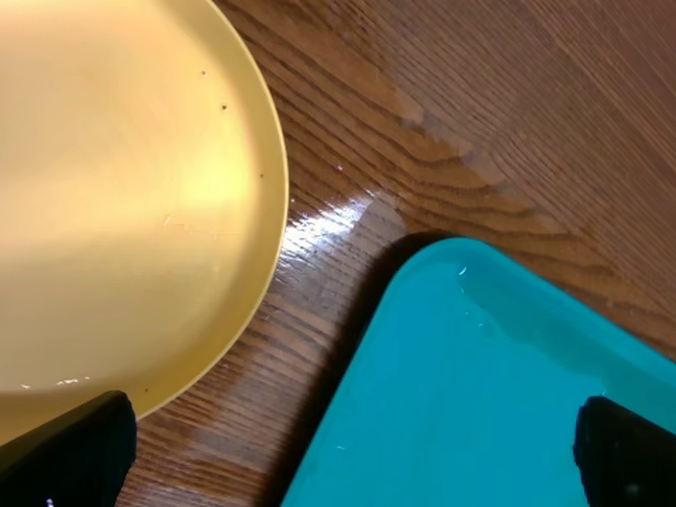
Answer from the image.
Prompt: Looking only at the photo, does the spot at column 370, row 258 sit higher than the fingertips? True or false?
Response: true

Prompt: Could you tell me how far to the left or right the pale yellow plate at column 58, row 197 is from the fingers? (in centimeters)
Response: left: 11.5 centimeters

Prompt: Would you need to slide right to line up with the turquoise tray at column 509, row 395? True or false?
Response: true

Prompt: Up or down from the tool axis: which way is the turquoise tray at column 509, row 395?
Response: down

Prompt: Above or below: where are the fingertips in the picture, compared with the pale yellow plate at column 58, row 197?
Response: below

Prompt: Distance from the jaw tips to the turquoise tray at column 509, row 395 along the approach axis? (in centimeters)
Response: 14.9 centimeters

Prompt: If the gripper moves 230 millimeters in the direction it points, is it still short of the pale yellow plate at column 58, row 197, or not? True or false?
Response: false

